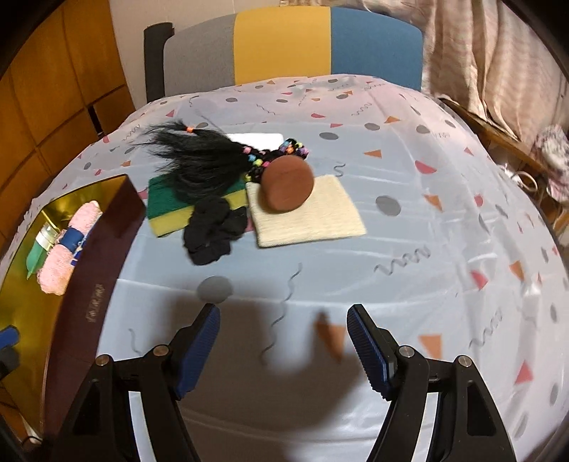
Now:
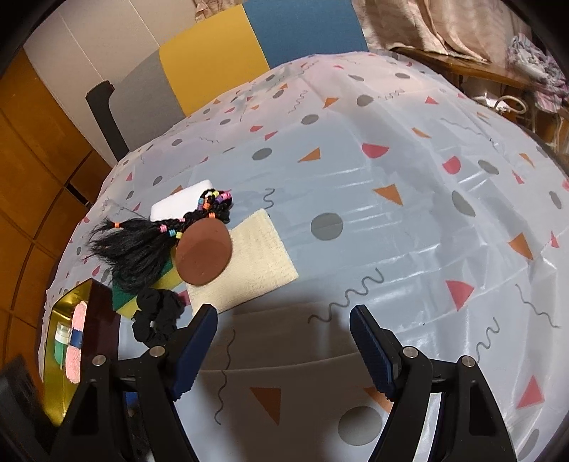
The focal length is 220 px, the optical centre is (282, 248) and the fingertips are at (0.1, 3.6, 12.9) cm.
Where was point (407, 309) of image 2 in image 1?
[445, 280]
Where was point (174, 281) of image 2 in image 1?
[236, 204]
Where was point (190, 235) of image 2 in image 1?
[283, 162]
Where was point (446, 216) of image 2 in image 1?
[473, 229]
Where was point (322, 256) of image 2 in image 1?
[385, 224]
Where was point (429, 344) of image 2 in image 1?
[459, 310]
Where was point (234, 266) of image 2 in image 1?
[309, 207]
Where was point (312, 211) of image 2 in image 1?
[375, 191]
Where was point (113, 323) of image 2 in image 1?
[123, 238]
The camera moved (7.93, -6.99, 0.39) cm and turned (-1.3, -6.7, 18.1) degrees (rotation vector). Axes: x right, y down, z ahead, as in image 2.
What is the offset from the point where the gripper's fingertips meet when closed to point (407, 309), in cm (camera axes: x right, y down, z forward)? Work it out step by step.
Same point in image 1: (445, 280)
Lens distortion: too large to triangulate
Estimated depth ≈ 13.9 cm
Right of the camera ≈ 9.2 cm
Down from the camera ≈ 4.6 cm
Offset = (right, down, depth) - fingertips = (9.2, 4.6, 13.9) - (0.1, 3.6, 12.9) = (9.1, 1.0, 1.0) cm
Between the fingers? no
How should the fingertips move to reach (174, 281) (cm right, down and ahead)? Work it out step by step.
Same point in image 1: (236, 204)
Lens distortion: too large to triangulate
Estimated depth ≈ 21.4 cm
Right of the camera ≈ -11.6 cm
Down from the camera ≈ 3.6 cm
Offset = (right, down, depth) - fingertips = (-11.6, 3.6, 21.4) - (0.1, 3.6, 12.9) = (-11.7, 0.0, 8.5) cm
Between the fingers? no
